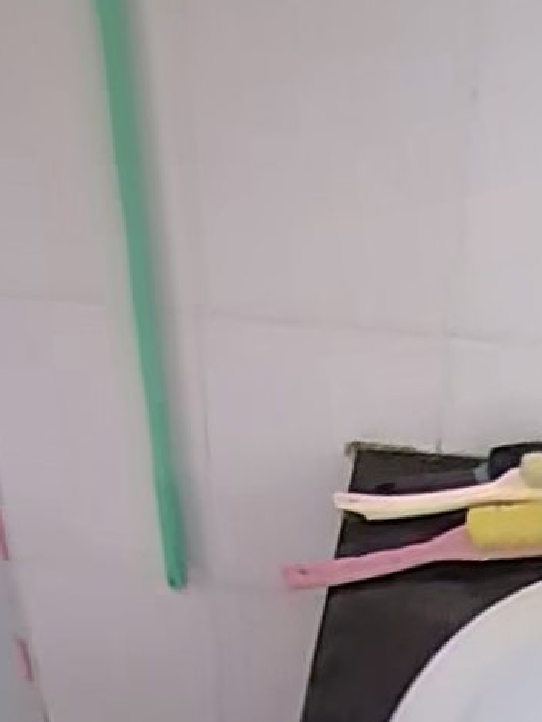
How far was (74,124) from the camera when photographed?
1.071 meters

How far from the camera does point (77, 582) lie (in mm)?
1291

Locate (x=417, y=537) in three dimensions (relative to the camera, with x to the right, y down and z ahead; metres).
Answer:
(0.110, 0.133, 0.864)

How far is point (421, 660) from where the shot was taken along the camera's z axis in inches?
29.95

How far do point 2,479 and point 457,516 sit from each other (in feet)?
1.879

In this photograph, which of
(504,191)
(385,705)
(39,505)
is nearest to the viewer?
(385,705)

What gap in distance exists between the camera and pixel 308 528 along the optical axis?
1.114 metres

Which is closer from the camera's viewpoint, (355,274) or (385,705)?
(385,705)

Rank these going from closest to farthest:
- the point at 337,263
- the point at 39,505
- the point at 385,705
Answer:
the point at 385,705
the point at 337,263
the point at 39,505

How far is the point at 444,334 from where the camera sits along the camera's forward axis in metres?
0.912

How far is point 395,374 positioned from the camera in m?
0.955

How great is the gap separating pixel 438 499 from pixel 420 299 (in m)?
0.154

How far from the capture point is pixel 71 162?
43.97 inches

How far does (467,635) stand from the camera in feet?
2.519

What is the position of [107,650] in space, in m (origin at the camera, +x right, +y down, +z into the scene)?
(-0.187, 0.333, 1.322)

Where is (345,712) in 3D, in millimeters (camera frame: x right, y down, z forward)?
(47, 226, 730)

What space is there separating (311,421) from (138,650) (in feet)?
1.439

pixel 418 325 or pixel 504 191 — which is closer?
pixel 504 191

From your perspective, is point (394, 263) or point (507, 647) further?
point (394, 263)

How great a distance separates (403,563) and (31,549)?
0.572m

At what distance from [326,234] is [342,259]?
2.2 centimetres

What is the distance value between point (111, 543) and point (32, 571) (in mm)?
117

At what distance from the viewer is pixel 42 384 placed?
1.139m
